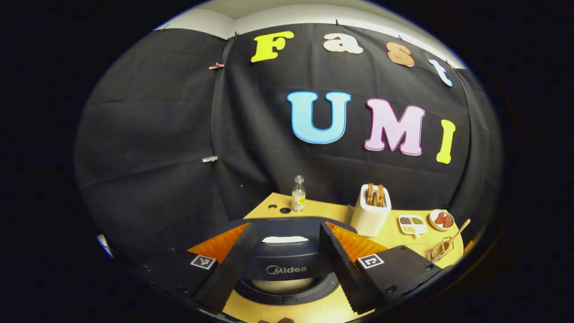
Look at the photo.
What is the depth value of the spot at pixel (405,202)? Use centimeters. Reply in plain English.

The estimated depth of the spot at pixel (405,202) from the camera is 59.0 cm.

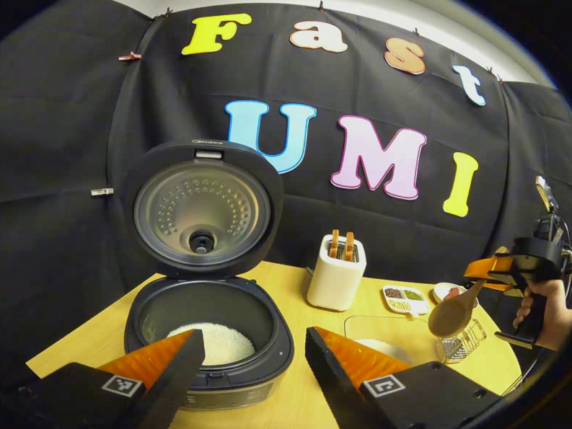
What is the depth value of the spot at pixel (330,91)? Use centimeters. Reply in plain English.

The estimated depth of the spot at pixel (330,91) from the camera is 71.4 cm.

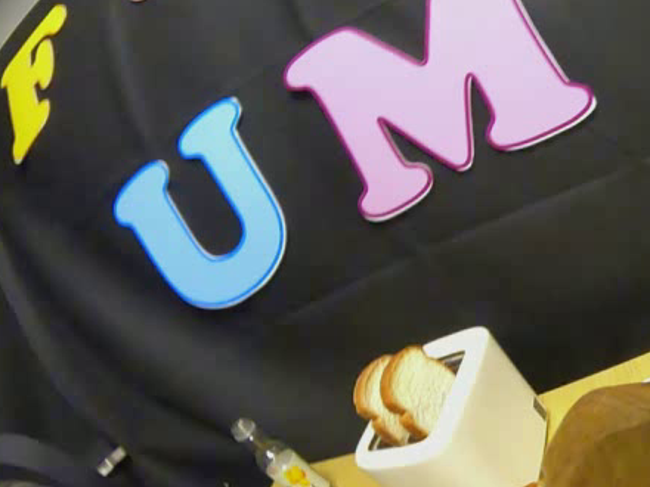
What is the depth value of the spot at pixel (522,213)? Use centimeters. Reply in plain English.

The estimated depth of the spot at pixel (522,213) from the camera is 61.3 cm.

